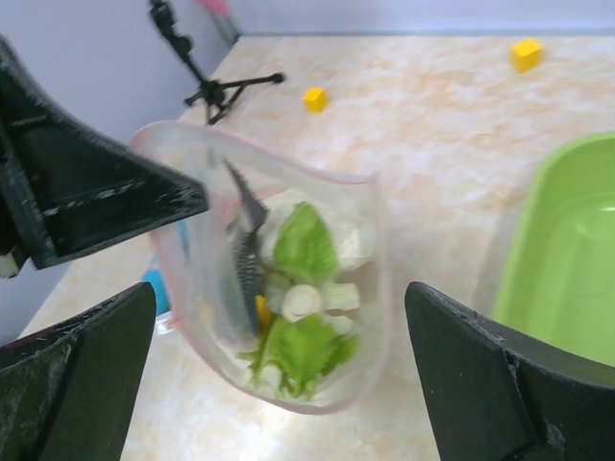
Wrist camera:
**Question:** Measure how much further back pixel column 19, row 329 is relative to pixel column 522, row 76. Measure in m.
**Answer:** 0.146

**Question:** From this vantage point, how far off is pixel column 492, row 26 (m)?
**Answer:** 0.584

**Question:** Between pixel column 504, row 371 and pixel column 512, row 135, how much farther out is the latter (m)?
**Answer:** 0.395

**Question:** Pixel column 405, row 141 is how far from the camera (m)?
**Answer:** 0.531

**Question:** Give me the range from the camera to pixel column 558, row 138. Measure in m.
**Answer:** 0.455

